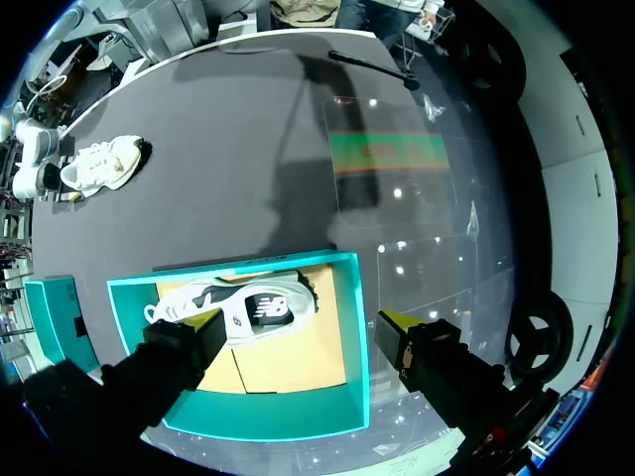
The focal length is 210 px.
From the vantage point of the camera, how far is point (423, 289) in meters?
0.386

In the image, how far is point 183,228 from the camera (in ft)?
1.152

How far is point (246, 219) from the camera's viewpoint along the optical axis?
0.362 metres

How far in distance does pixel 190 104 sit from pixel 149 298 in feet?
1.427

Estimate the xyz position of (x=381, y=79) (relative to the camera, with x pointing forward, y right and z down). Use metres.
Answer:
(0.396, 0.178, -0.396)

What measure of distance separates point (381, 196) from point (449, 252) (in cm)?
20.8

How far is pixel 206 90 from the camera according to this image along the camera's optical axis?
362mm

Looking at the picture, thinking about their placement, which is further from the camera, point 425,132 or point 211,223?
point 425,132

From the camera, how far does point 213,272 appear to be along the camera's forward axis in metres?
0.220

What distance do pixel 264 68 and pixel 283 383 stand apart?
0.701 metres

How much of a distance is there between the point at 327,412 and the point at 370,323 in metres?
0.193

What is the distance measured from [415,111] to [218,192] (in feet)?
1.587

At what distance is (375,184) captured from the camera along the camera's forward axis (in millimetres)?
383

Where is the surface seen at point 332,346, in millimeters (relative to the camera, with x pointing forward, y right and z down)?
(363, 43, 209)

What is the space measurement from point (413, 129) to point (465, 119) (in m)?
0.241

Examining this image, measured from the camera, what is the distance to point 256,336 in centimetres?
25.8

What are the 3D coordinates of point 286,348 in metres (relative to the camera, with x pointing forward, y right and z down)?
(0.355, -0.046, 0.209)

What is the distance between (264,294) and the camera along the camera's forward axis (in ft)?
1.012

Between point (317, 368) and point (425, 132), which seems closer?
point (317, 368)

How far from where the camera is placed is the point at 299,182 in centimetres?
37.1

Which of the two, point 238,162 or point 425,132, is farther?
point 425,132
